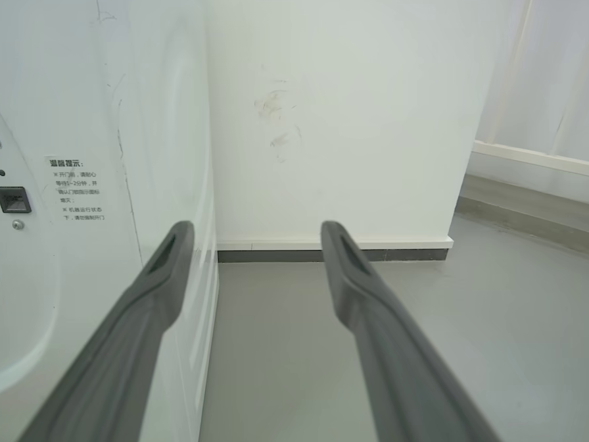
the surface at (33, 400) observed depth	12.4in
lens-to-surface at (427, 278) distance	38.8in
farther item, the surface at (269, 143) vs the surface at (262, 427)	the surface at (269, 143)
further back: the surface at (491, 151) or the surface at (216, 363)	the surface at (491, 151)
the surface at (16, 325) camera distance	11.4in
